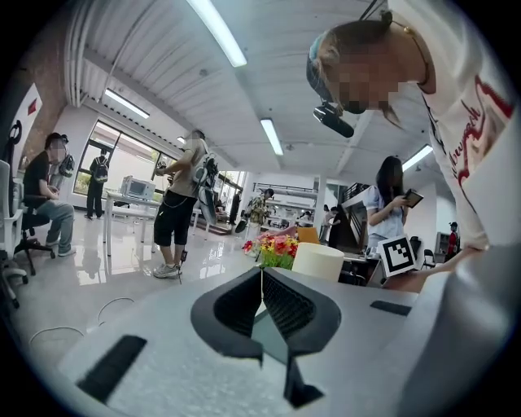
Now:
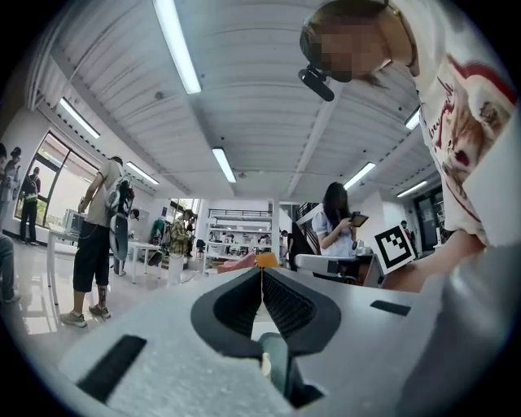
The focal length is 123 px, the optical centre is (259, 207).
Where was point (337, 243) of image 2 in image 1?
[386, 221]
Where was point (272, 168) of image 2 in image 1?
[321, 141]
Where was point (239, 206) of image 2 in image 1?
[284, 181]
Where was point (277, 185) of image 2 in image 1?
[325, 160]
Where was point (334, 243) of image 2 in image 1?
[384, 221]
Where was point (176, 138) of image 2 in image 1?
[224, 111]
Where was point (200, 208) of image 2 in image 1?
[246, 181]
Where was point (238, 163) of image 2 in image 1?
[287, 135]
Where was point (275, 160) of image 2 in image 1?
[325, 132]
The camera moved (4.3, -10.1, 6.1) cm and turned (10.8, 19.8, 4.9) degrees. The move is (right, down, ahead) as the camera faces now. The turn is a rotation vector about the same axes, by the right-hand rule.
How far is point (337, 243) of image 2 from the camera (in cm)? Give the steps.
Match in image 1: (386, 221)
Lens distortion: too large to triangulate
Estimated depth ≈ 91.9 cm
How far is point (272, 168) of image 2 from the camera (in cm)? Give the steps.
Match in image 1: (321, 141)
Lens distortion: too large to triangulate
Estimated depth ≈ 306.9 cm
